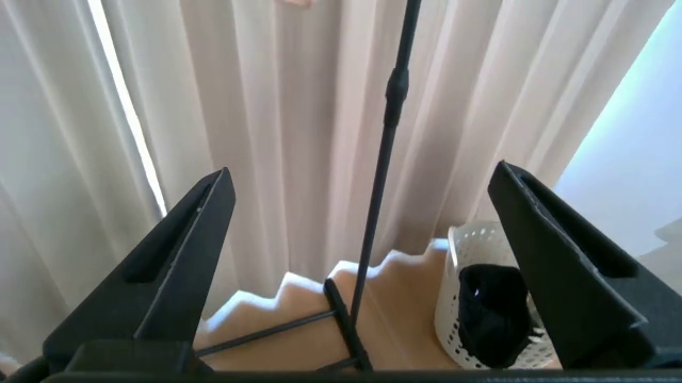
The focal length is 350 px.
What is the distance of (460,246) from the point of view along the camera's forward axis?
3.481 feet

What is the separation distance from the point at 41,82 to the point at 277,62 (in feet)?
1.310

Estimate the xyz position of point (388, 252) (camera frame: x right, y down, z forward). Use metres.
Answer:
(0.192, 0.231, 1.296)

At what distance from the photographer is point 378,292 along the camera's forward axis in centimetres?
120.7

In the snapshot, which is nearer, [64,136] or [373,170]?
[64,136]

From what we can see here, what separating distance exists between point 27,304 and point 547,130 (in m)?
1.543

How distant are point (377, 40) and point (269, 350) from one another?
0.885 metres

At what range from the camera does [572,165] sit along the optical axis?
4.216ft

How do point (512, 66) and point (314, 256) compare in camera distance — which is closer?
point (512, 66)

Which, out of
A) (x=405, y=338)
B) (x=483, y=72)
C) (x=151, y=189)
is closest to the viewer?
(x=151, y=189)

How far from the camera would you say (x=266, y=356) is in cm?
100.2

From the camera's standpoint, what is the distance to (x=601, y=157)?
1.186 metres

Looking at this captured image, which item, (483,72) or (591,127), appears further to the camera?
(591,127)

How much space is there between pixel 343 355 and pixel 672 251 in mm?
1041

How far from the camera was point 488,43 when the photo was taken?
81.2 centimetres

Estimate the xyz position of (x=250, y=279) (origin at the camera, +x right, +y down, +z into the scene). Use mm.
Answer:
(-259, 270, 1058)

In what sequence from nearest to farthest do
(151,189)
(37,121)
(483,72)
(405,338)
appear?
(37,121) < (151,189) < (483,72) < (405,338)

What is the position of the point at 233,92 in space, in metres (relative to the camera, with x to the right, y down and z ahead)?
(-0.196, -0.189, 0.669)

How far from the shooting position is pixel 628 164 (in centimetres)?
111.8

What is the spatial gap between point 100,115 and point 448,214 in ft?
3.483

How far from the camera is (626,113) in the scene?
109.8 cm

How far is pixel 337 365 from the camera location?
991 mm

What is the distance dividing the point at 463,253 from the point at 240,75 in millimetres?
841
